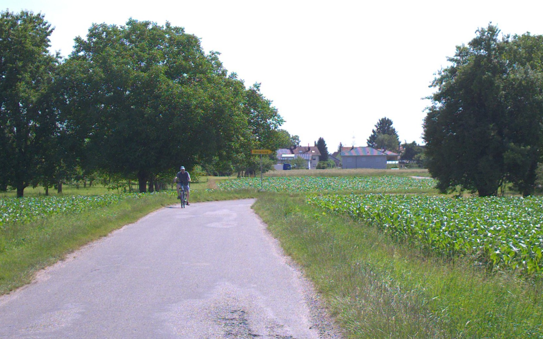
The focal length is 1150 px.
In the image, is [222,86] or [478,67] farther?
[222,86]

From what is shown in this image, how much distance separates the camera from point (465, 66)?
68.8 meters

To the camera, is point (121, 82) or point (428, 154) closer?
point (428, 154)

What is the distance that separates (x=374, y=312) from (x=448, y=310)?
2.11 ft

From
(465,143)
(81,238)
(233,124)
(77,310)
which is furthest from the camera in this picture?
(233,124)

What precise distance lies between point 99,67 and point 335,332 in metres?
70.7

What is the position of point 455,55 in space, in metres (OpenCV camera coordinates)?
(11.16, -6.86, 69.85)

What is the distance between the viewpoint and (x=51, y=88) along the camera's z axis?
259 ft

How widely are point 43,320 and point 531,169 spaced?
56428mm

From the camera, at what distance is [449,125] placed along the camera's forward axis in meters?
66.1

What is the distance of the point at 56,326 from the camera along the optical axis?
10.9m

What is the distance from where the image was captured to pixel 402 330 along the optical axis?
8991mm

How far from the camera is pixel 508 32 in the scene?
216ft

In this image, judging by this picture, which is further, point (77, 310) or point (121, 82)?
point (121, 82)

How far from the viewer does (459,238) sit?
65.5 ft

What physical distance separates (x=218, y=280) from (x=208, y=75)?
64809 mm

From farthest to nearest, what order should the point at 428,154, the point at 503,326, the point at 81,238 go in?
the point at 428,154
the point at 81,238
the point at 503,326

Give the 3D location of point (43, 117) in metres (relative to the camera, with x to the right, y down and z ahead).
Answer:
(-15.68, -3.54, 79.48)

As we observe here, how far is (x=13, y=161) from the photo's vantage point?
7935 centimetres

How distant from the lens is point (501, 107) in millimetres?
65658

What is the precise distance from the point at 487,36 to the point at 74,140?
29.8m

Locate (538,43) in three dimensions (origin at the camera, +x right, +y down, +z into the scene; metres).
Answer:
(16.13, -7.55, 69.71)

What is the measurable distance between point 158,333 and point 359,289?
2.86 metres
